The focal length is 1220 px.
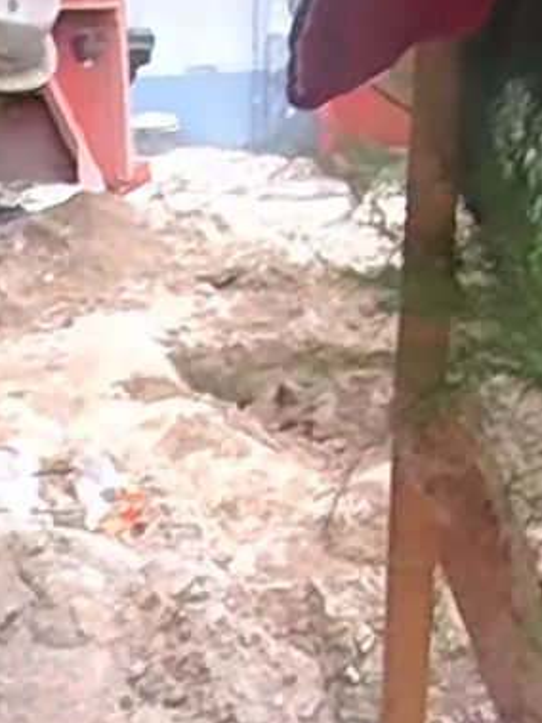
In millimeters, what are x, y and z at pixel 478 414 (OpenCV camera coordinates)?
(142, 36, 832)

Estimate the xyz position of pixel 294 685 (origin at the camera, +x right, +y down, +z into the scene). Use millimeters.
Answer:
(31, 409, 1583)

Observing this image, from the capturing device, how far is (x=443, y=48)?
67.6 centimetres

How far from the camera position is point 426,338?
840 mm

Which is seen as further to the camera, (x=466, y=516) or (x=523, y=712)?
(x=523, y=712)

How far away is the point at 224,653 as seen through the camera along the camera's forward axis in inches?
63.93

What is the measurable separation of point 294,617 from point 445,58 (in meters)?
1.090

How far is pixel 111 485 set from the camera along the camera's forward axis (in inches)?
73.41

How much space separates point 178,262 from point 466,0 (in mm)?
2323

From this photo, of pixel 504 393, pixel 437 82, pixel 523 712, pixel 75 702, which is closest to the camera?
pixel 437 82

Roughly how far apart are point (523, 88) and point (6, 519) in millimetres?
1229

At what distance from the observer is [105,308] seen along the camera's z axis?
2730 millimetres

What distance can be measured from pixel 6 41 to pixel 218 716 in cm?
151.8

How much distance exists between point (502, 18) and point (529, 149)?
112 mm

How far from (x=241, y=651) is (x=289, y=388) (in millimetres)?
930

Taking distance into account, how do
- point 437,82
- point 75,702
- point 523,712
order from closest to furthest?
point 437,82
point 523,712
point 75,702

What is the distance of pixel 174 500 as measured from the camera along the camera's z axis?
1860 millimetres

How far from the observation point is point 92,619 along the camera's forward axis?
65.23 inches

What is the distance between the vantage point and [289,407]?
2.498 m

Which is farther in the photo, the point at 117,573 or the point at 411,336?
the point at 117,573

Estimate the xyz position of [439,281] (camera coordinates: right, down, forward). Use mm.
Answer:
(116, -55, 830)

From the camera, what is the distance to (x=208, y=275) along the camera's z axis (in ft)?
9.536

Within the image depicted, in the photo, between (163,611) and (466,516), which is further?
(163,611)
